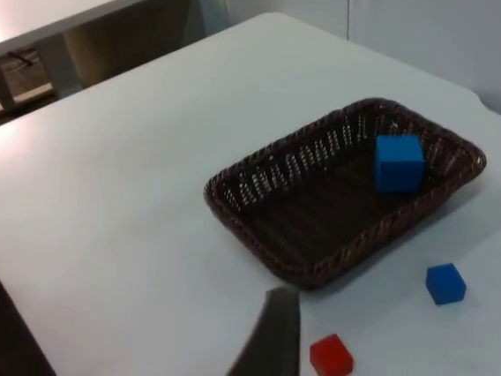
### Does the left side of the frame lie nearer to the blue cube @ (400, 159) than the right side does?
no

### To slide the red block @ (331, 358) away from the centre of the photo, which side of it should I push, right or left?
left

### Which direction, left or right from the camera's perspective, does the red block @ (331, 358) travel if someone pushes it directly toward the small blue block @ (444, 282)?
right

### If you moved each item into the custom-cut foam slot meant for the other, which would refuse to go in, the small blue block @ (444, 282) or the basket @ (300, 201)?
the basket

